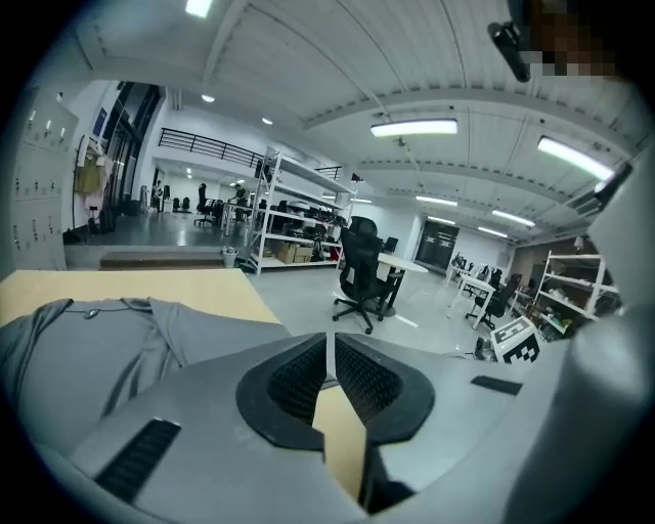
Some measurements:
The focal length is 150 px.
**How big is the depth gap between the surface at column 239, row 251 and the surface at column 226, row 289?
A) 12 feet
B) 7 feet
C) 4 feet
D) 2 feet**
B

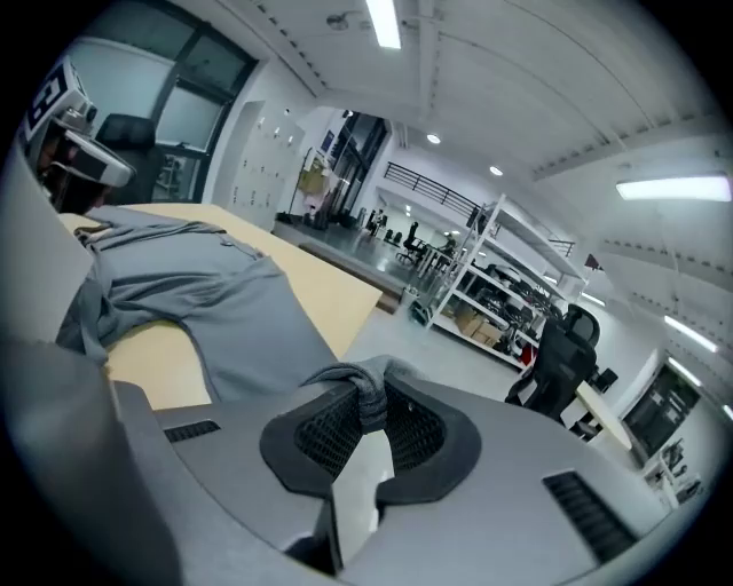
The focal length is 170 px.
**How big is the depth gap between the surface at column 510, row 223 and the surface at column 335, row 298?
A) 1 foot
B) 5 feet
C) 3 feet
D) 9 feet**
B

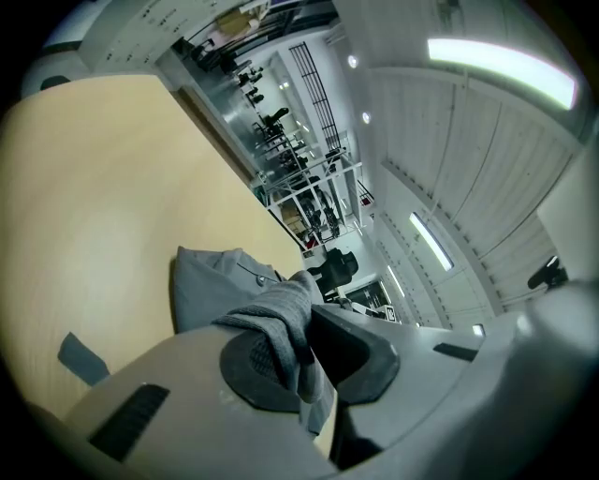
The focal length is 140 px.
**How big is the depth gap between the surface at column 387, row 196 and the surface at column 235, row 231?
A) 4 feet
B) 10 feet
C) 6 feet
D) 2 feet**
B

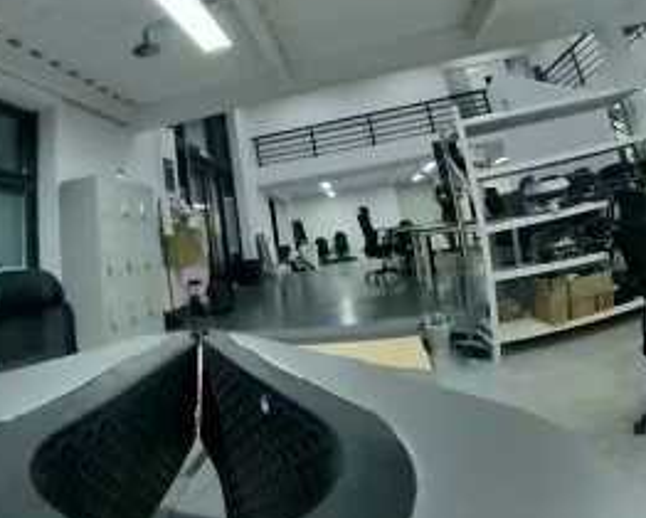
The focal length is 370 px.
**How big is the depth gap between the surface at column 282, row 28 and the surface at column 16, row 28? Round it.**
3 feet

